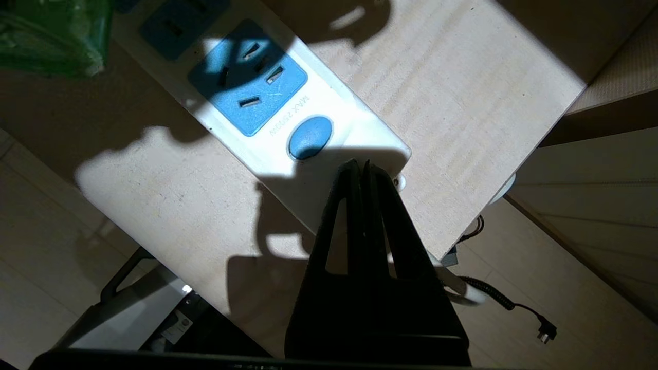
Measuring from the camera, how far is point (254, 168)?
142 mm

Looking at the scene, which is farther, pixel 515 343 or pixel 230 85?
pixel 515 343

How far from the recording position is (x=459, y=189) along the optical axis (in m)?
0.17

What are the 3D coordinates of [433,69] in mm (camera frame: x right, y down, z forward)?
(55, -63, 175)

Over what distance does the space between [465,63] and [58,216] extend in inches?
43.76

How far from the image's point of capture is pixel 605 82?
167 millimetres

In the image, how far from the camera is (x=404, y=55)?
175 mm

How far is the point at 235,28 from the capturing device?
0.14 metres

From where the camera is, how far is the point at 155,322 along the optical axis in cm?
66.1

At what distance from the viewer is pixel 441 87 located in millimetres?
176

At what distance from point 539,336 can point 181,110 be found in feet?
3.90

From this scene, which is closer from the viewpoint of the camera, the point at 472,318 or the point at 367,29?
the point at 367,29

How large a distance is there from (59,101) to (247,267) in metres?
0.13

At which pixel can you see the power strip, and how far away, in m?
[288,113], 0.142 m

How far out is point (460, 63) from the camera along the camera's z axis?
0.576 feet

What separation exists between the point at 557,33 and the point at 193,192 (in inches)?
8.37

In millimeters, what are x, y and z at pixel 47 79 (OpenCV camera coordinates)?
(-145, -55, 167)

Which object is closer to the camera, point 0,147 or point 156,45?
point 156,45
